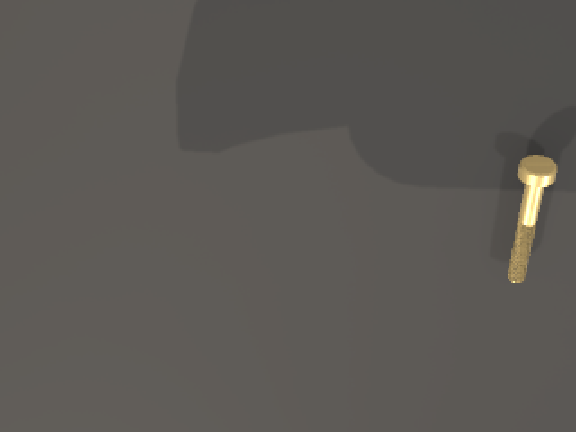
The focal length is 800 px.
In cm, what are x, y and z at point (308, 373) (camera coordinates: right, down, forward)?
(0.6, 4.2, 21.2)

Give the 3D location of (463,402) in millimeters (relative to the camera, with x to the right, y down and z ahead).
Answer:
(48, 51, 215)

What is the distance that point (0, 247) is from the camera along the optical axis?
19.2 cm

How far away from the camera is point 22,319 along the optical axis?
0.206 metres

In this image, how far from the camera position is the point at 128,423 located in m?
0.231

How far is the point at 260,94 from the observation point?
0.161m

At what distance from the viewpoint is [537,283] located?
0.610ft

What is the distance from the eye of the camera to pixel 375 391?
21.4 cm

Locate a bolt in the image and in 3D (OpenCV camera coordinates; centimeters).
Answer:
[530, 209], at (5.1, -0.1, 16.6)

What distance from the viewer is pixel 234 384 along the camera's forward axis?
21.7cm

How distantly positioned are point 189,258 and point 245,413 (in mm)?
59

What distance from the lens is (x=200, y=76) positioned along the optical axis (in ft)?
0.523
